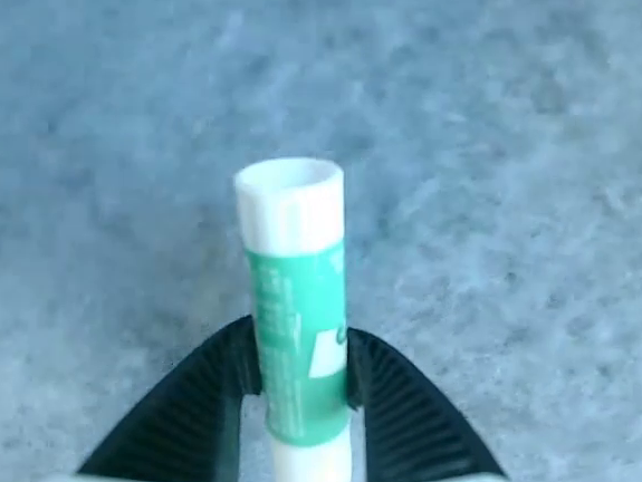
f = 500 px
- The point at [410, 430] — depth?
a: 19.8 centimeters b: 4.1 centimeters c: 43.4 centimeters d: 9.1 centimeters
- d: 9.1 centimeters
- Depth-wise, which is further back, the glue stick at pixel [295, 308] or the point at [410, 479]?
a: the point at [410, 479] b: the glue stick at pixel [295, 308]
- b: the glue stick at pixel [295, 308]
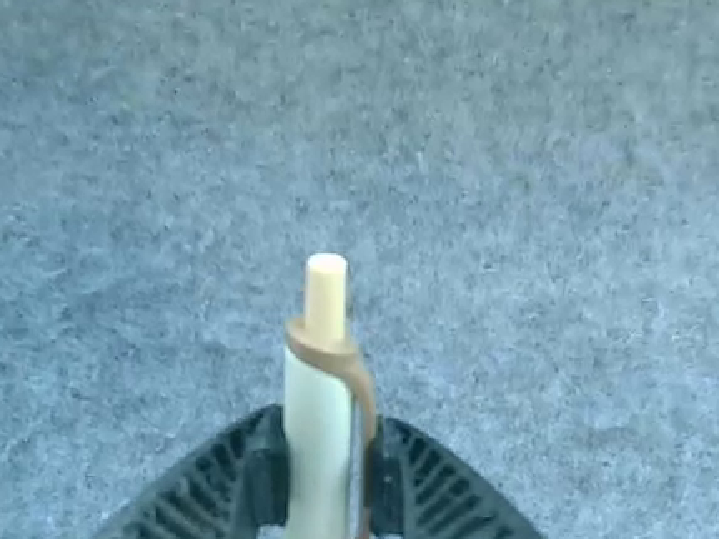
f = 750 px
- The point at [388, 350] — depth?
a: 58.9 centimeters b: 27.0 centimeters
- b: 27.0 centimeters
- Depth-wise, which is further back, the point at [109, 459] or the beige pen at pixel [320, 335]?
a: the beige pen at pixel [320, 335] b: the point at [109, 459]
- b: the point at [109, 459]
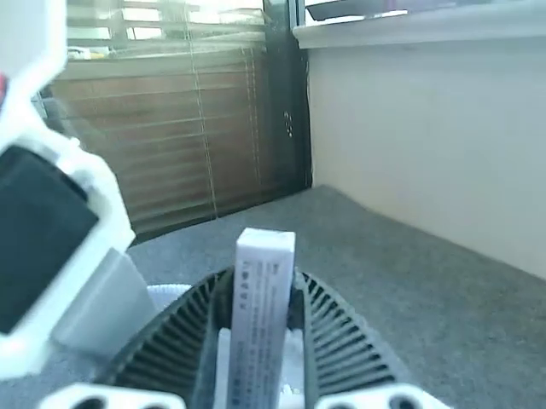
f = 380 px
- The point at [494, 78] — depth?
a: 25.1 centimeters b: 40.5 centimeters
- b: 40.5 centimeters
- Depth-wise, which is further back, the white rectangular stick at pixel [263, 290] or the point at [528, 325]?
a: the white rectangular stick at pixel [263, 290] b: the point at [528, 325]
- b: the point at [528, 325]
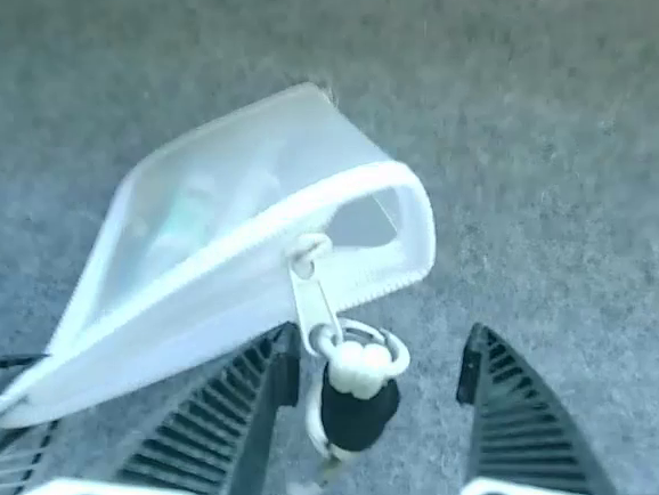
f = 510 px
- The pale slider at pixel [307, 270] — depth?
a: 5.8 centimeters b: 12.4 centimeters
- b: 12.4 centimeters
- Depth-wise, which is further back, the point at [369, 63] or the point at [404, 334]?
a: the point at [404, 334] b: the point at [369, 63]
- b: the point at [369, 63]
